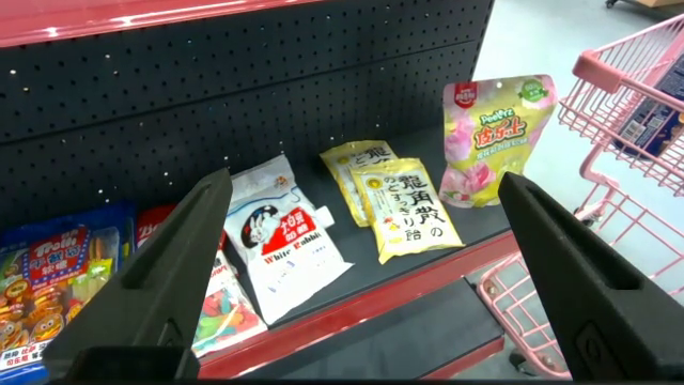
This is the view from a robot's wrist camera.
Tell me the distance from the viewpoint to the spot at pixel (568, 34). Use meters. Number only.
2.389
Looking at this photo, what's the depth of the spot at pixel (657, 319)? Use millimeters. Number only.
73
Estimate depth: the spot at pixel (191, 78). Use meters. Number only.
0.476
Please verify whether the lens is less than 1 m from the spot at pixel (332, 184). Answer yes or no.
yes
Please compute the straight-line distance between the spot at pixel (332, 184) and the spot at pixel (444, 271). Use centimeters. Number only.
22.9
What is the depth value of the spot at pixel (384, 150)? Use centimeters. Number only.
65.2
